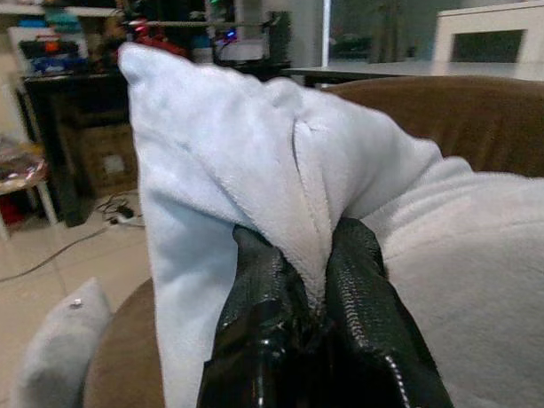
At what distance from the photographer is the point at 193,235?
10.8 centimetres

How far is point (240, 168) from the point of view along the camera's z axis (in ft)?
0.294

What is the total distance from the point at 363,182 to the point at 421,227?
2.1 cm

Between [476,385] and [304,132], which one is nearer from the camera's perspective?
[476,385]

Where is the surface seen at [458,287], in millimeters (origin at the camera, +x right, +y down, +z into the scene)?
(44, 20, 84)

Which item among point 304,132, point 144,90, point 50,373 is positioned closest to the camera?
point 304,132

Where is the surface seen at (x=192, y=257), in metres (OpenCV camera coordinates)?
(-0.025, 0.017, 0.111)

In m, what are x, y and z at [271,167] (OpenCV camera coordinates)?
(0.000, -0.009, 0.086)

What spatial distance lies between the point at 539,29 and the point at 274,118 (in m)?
1.339

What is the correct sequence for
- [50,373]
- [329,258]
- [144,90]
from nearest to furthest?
[329,258]
[144,90]
[50,373]

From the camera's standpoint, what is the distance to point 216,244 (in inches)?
4.13

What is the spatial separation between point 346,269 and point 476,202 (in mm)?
60

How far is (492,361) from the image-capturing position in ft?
0.251

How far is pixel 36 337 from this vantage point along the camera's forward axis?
22.33 inches

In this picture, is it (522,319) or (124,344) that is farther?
(124,344)

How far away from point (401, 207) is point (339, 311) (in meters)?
0.065

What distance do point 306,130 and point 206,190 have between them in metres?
0.032

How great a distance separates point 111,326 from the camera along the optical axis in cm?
57.8

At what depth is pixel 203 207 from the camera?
98mm

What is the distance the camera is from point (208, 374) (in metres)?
0.060

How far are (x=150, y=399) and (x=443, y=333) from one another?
44.3 centimetres

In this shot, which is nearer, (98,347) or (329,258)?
(329,258)

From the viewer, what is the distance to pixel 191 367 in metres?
0.105
